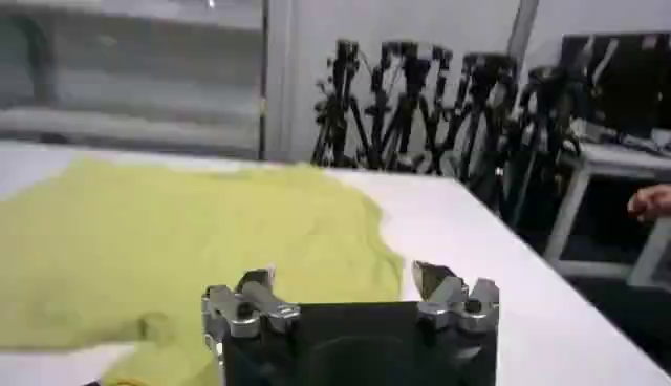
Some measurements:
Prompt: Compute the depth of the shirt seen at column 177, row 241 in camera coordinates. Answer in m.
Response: 0.344 m

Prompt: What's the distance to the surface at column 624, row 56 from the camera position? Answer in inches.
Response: 53.0 in

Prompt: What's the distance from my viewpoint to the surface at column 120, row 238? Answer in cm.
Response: 33.6 cm

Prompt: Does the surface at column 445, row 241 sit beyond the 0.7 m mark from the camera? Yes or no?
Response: no

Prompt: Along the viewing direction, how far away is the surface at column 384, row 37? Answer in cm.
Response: 157.2 cm

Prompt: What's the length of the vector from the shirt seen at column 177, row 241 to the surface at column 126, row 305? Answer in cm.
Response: 9.1 cm

